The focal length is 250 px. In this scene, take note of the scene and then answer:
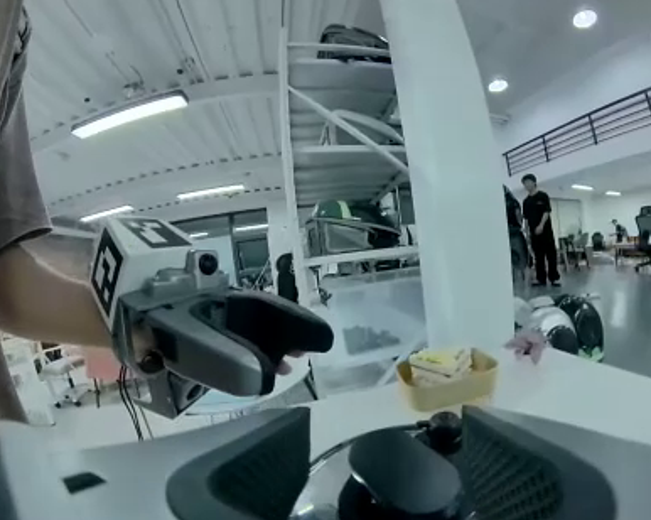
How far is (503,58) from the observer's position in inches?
162.23

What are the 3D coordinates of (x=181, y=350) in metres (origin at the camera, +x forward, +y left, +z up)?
(0.143, 0.089, -0.052)

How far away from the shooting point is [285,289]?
84.61 inches

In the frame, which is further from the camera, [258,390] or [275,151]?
[275,151]

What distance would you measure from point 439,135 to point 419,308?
68.9 centimetres

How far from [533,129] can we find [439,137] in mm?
7214

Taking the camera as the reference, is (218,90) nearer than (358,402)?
No

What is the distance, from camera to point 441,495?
0.340 feet

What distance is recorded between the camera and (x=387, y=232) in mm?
1048

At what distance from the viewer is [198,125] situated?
3.08 metres

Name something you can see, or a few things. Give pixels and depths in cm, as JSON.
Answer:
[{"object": "knob", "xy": [402, 495], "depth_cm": 11.2}]

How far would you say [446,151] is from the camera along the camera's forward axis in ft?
2.39

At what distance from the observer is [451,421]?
0.19 metres

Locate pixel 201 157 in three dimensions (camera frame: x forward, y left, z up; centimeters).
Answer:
(398.8, 205.2, 165.7)

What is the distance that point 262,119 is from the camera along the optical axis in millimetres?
3142

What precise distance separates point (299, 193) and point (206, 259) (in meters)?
1.40

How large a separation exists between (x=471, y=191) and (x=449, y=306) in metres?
0.38

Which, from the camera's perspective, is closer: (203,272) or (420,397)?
(203,272)
